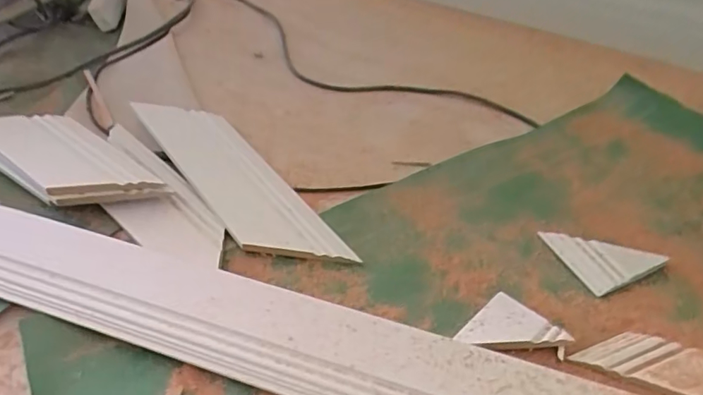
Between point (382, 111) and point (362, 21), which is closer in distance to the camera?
point (382, 111)

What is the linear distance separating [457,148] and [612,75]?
1.025ft

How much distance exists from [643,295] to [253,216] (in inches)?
17.32

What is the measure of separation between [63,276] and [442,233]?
0.423 metres

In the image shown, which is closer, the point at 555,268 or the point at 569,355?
the point at 569,355

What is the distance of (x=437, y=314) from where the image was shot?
545mm

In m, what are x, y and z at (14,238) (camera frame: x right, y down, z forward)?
(-0.381, 0.046, 0.592)

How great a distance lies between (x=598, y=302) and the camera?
0.549 metres

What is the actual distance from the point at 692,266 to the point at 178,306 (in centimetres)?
54.9

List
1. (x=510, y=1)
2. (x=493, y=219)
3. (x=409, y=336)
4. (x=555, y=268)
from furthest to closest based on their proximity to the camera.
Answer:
(x=510, y=1), (x=493, y=219), (x=555, y=268), (x=409, y=336)

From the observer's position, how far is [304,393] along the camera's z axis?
1.567 feet

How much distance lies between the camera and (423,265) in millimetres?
586

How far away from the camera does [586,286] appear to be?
0.561 meters

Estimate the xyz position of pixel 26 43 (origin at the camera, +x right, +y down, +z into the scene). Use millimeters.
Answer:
(-555, -263, 894)

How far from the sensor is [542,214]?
0.634 metres

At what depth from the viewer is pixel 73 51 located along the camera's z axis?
0.898 m

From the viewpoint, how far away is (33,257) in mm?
572

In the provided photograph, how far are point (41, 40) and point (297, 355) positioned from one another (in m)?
0.776

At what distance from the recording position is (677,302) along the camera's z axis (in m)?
0.544

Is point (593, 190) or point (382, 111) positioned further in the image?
point (382, 111)

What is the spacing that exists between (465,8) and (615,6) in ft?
0.787

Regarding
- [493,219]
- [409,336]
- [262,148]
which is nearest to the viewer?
[409,336]

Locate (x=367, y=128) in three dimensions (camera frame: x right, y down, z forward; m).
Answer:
(0.023, -0.099, 0.750)
